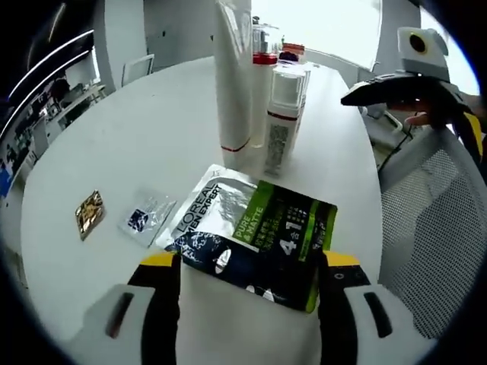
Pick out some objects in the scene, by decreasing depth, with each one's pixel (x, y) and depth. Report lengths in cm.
clear plastic packet: [149, 209]; 16.0 cm
clear plastic packet: [263, 239]; 14.3 cm
white bottle: [284, 109]; 12.7 cm
white squeeze tube: [237, 61]; 10.3 cm

